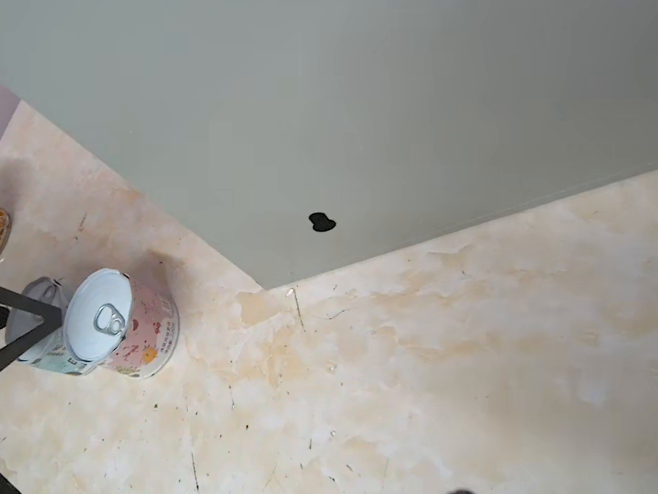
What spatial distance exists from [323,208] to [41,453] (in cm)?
34.8

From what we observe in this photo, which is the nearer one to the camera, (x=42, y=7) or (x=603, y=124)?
(x=42, y=7)

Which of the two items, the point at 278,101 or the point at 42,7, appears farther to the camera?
the point at 278,101

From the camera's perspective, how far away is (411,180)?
0.28m

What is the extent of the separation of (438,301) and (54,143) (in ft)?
1.74

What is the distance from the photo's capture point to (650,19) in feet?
0.70

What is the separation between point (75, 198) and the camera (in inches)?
20.36

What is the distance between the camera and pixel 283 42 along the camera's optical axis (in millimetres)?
182

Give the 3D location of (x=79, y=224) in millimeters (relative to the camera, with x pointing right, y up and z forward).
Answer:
(-287, 24, 495)

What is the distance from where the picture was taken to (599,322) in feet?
0.95

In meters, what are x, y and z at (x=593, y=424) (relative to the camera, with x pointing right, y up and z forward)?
(0.131, -0.086, 0.274)

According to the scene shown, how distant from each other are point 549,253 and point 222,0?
0.24m

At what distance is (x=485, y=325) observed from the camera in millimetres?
310

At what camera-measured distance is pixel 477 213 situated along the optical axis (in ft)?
1.05

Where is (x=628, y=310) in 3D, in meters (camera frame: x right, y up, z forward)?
(0.155, -0.032, 0.289)

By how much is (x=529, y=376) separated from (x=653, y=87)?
0.480ft

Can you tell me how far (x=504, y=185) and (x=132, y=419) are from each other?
1.058 feet

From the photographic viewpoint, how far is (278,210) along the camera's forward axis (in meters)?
0.28

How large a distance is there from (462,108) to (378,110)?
0.04m

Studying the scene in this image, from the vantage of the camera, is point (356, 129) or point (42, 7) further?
point (356, 129)

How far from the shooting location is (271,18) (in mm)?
172

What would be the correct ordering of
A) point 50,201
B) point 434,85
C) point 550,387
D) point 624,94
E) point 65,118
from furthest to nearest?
point 50,201
point 550,387
point 624,94
point 434,85
point 65,118

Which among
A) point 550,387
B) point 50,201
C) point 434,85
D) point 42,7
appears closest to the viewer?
point 42,7
